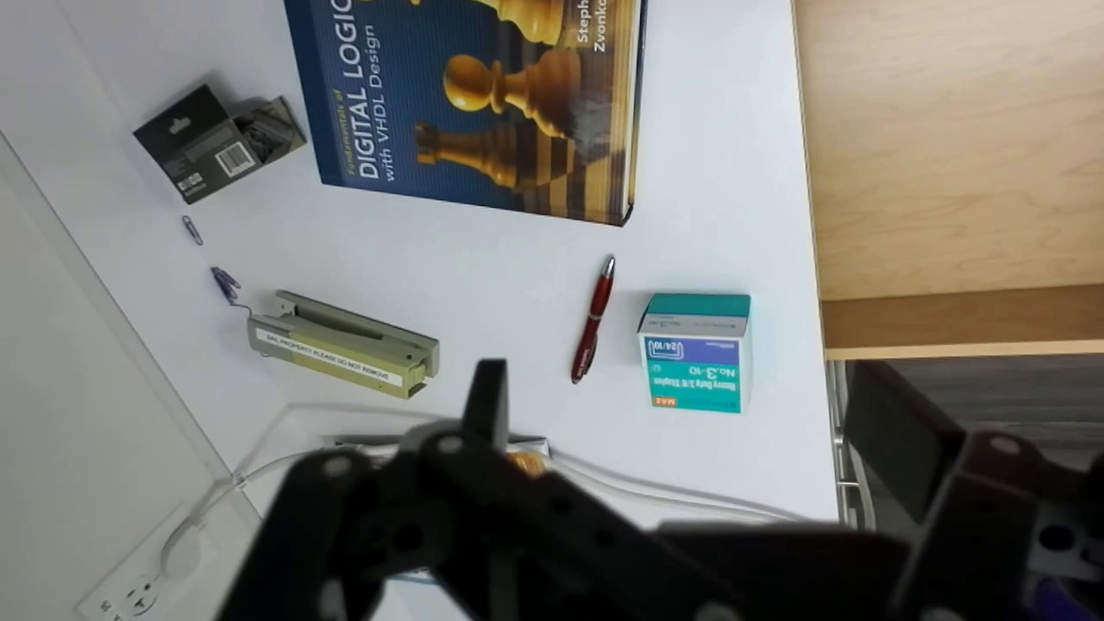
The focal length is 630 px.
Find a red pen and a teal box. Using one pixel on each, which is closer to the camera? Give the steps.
Red pen: pixel (588, 343), depth: about 54.4 cm
Teal box: pixel (695, 326), depth: about 45.4 cm
Depths: 45.4 < 54.4
Closer to the camera: teal box
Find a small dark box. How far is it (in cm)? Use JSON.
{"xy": [209, 147], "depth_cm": 52.6}
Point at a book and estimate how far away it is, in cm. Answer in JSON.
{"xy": [473, 93], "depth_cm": 42.3}
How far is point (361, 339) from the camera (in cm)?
59.3
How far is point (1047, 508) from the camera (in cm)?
11.0
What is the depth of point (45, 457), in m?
0.600
